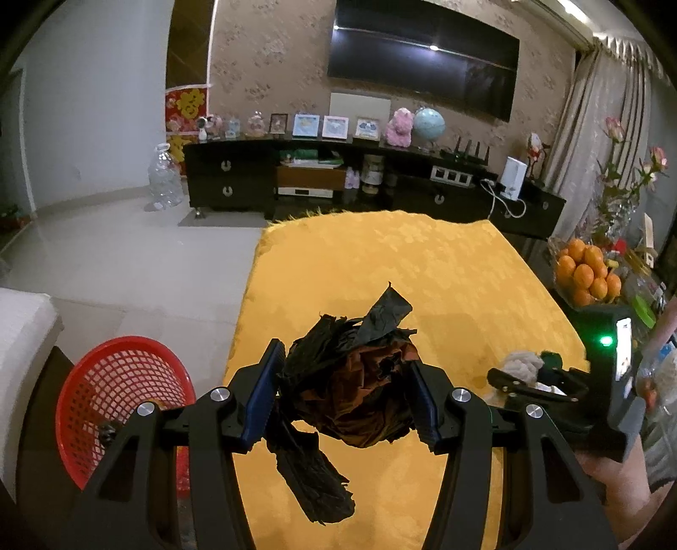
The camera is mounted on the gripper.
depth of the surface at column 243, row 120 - 113 centimeters.
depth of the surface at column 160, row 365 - 25 centimeters.
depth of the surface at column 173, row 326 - 74 centimeters.
